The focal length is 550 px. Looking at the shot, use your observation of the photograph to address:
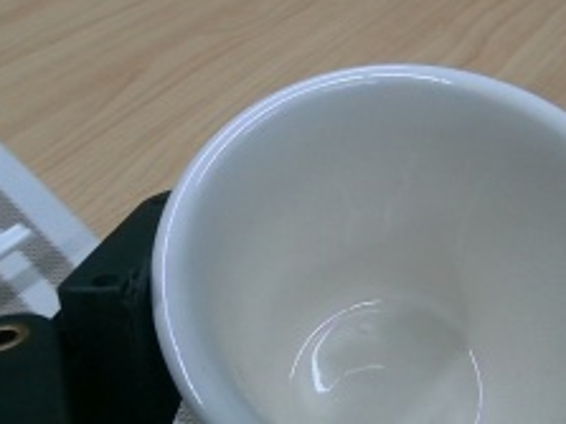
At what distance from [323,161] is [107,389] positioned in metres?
0.051

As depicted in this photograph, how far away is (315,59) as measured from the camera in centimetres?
31.7

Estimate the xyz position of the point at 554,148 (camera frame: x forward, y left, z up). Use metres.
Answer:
(0.087, -0.045, 0.011)

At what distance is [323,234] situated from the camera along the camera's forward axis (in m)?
0.109

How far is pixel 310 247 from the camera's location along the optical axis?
11.0 cm

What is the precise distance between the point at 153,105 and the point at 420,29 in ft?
0.528

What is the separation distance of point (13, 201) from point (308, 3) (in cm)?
20.3

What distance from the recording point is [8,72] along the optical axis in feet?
1.069

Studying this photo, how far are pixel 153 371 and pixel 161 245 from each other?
1.8cm

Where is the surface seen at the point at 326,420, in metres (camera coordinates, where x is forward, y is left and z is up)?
(0.110, -0.009, -0.042)

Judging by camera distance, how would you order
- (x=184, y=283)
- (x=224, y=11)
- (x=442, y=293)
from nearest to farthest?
1. (x=184, y=283)
2. (x=442, y=293)
3. (x=224, y=11)

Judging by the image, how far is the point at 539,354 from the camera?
91mm

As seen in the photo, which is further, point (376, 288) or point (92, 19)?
point (92, 19)

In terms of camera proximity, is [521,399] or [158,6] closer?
[521,399]

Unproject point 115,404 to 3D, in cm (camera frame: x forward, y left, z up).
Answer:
(8.0, 2.3, -2.7)

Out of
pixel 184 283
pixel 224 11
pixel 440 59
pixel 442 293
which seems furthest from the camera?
pixel 224 11

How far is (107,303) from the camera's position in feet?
0.248

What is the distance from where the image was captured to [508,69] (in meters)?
0.302

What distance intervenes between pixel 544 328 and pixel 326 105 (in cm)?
5.5

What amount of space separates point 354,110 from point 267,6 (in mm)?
277

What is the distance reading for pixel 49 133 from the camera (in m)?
0.294

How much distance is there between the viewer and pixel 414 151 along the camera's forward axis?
0.100m

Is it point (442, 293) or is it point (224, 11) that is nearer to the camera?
point (442, 293)
